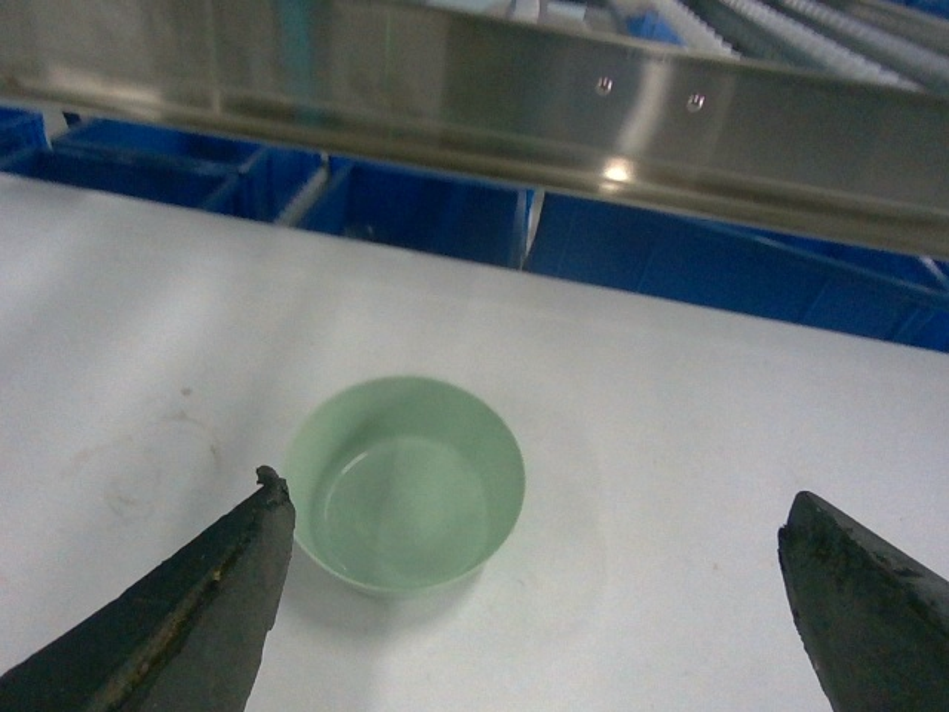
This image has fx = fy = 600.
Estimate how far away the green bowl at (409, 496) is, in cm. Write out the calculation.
Actual span ≈ 11.4 cm
Opposite edges: (388, 378), (426, 589)
Span in pixels = √((426 − 388)² + (589 − 378)²) = 214 px
Distance from the camera = focal length × actual span / span in pixels = 600 × 11.4 / 214 = 32.0 cm
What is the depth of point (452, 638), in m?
0.290
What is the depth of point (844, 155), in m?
0.387
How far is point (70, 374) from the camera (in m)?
0.365
